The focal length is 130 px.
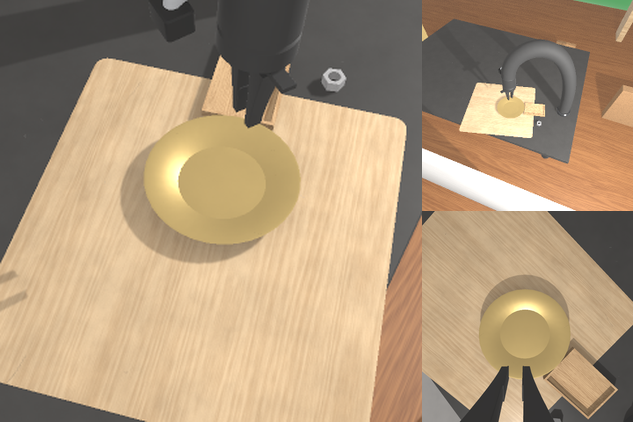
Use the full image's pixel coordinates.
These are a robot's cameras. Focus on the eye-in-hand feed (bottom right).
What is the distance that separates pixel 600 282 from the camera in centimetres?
26.8

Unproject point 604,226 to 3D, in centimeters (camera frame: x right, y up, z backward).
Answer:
(15.1, 17.8, -25.9)

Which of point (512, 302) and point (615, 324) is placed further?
point (615, 324)

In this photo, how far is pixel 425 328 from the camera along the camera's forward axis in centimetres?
26.3

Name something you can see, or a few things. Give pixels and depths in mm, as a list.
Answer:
- tray [580, 383]: 283 mm
- plate [525, 333]: 267 mm

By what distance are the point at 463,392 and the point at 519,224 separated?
0.357 m

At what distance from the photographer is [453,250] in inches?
9.92

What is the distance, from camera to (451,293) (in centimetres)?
25.9

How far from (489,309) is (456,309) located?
0.071 meters

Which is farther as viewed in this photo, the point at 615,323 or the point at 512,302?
the point at 615,323

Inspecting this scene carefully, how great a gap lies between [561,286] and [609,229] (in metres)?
0.145

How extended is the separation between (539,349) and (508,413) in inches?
6.18

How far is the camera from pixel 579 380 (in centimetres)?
28.2

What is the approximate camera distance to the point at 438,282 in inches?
10.08

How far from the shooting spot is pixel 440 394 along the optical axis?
1.989 ft

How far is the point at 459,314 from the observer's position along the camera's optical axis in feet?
0.862

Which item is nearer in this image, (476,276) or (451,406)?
(476,276)

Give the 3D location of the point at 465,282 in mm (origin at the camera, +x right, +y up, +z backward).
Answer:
(-121, 67, -258)
